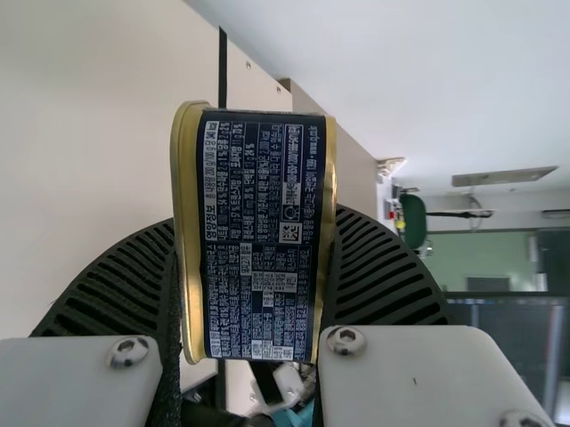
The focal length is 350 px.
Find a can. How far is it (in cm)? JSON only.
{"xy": [254, 178], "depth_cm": 10.1}
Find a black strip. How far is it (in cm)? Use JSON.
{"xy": [223, 62], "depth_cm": 63.9}
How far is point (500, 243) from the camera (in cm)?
361.0
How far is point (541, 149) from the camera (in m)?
1.629
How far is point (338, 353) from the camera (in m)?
0.064
